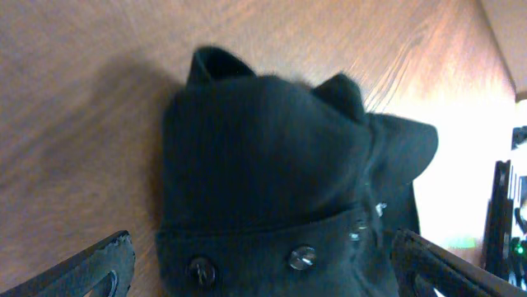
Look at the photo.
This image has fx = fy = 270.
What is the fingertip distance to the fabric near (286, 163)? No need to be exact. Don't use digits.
four centimetres
